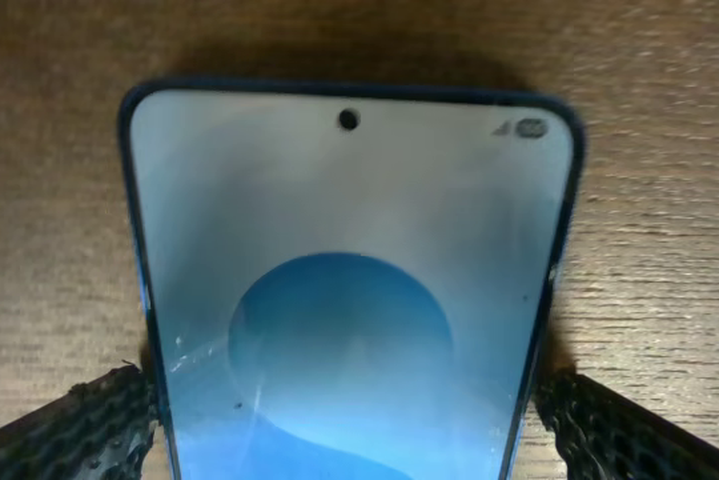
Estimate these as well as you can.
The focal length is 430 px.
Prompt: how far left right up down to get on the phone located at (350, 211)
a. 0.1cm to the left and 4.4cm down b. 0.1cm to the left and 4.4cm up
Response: b. 0.1cm to the left and 4.4cm up

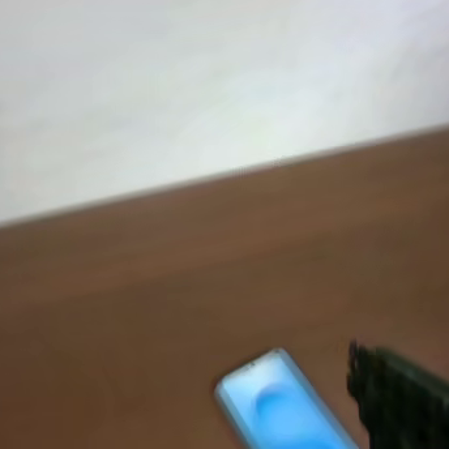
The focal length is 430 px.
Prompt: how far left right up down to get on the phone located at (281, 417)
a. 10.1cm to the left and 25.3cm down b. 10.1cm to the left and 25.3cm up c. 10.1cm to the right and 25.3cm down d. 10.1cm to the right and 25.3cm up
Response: c. 10.1cm to the right and 25.3cm down

